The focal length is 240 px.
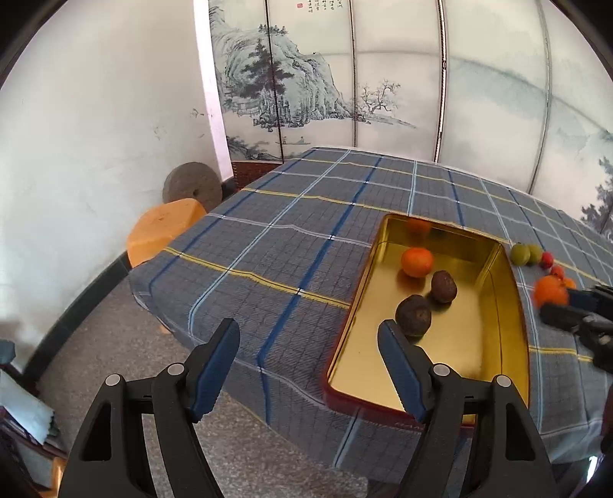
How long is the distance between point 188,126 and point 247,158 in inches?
20.23

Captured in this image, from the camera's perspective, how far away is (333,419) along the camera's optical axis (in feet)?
0.547

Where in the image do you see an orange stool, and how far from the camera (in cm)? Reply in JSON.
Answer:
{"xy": [164, 225], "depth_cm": 71.6}

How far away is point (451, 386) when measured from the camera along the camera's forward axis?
0.199ft

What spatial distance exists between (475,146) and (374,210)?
2.580 feet

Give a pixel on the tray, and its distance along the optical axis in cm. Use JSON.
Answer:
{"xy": [497, 344], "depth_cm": 18.1}

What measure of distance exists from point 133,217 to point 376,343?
155.4 cm

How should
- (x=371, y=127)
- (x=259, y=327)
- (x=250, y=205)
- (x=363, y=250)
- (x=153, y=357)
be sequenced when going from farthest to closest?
(x=371, y=127)
(x=153, y=357)
(x=250, y=205)
(x=363, y=250)
(x=259, y=327)

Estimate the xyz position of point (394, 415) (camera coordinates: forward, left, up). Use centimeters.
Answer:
(12.0, -5.6, -10.1)

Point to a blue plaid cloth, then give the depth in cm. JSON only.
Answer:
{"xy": [290, 236], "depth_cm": 34.4}

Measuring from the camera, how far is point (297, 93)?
1.119 m

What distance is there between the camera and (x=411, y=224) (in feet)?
0.932

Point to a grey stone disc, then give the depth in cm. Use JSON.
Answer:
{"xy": [191, 187], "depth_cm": 142.1}

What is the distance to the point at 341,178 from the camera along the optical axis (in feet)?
1.648

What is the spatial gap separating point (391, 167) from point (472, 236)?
0.366 m

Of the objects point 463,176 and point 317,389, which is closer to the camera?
point 317,389

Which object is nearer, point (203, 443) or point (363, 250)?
point (363, 250)

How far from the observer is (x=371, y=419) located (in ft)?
0.481

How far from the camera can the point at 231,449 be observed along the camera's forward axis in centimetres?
55.3

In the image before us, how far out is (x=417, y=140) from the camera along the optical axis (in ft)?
2.917

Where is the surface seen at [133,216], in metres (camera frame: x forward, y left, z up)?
(1.171, 1.098, 0.267)

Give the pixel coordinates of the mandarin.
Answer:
(549, 292)

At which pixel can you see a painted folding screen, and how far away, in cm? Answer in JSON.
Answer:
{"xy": [344, 77], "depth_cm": 95.0}
